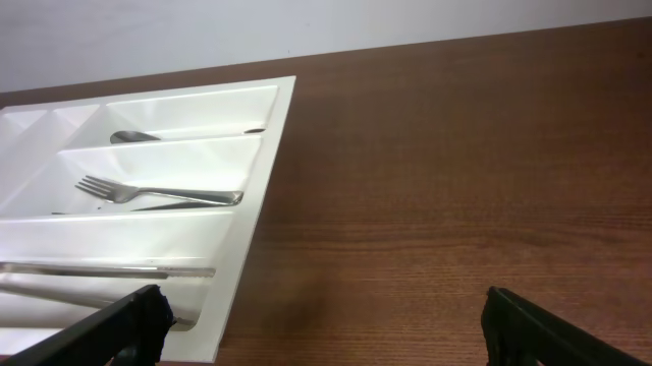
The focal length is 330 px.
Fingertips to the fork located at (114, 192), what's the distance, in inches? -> 15.4 in
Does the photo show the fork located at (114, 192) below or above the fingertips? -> above
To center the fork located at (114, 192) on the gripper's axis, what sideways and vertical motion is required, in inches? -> left: 9.9 in / down: 4.1 in
